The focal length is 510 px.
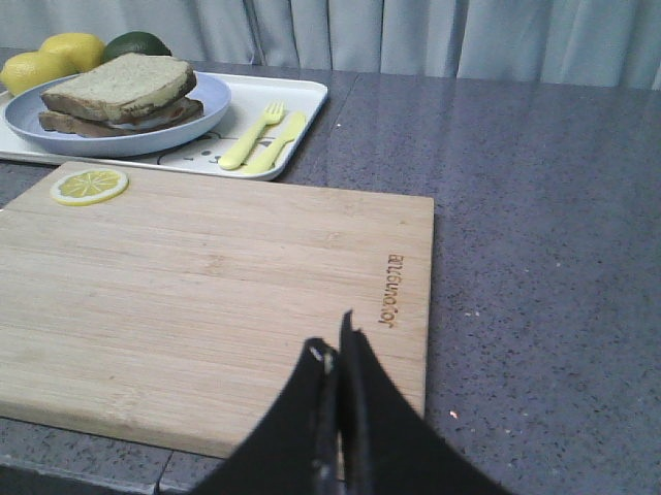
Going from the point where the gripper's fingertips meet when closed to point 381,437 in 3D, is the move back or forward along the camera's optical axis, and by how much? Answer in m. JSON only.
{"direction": "back", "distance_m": 0.043}

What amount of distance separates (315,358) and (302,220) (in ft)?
0.949

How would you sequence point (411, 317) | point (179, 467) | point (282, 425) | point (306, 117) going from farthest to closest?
point (306, 117) → point (411, 317) → point (179, 467) → point (282, 425)

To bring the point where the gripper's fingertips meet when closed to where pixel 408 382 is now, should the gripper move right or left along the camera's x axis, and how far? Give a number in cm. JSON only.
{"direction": "right", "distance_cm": 3.9}

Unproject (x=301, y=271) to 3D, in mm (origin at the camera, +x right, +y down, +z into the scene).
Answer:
(-17, 24, 335)

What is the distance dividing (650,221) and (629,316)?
0.132 meters

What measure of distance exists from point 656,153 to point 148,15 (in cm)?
69.6

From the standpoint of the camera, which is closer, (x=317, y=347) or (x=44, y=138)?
(x=317, y=347)

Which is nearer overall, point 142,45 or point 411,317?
point 411,317

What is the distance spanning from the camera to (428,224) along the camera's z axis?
381 mm

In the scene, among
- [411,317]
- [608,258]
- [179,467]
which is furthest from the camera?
[608,258]

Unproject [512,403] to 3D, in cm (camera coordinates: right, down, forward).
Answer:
(9.8, 8.9, 27.1)

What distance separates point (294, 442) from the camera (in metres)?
0.073

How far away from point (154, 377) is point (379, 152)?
0.335 metres

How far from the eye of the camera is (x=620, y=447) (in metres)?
0.250

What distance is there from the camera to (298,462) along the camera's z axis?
0.068m

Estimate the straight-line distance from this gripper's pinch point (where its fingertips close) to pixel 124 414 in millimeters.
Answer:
173

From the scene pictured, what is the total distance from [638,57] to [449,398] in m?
0.601

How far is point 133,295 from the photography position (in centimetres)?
31.6

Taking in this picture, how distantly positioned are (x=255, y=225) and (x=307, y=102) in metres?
0.294

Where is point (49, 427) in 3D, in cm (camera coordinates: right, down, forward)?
(-14.0, 9.7, 25.9)

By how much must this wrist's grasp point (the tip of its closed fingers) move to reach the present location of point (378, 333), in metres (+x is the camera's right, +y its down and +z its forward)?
(0.026, 0.024, 0.172)

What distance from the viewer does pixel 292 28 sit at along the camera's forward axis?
73.1 centimetres

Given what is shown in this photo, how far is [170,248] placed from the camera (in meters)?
0.356

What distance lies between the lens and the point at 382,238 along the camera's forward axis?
0.366 meters

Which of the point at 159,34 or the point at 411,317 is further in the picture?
the point at 159,34

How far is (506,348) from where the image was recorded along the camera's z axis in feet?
0.995
